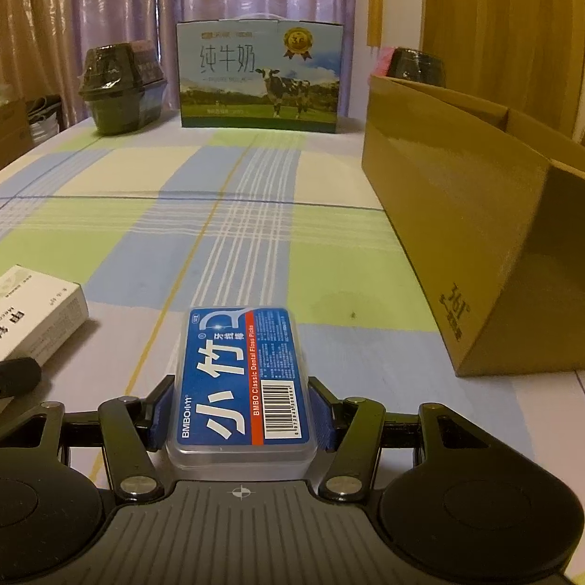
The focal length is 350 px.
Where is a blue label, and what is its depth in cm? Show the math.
Pixel: (240, 393)
Endpoints: (182, 376), (299, 376)
Apparent span = 299 - 182 = 117 px
Actual span ≈ 4.3 cm
Distance from the camera = focal length · actual span / apparent span = 350 · 4.3 / 117 = 12.9 cm
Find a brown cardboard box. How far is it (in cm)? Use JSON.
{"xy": [500, 211], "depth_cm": 13.0}
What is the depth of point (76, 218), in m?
0.329
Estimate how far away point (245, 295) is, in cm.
23.2
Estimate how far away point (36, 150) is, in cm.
54.4
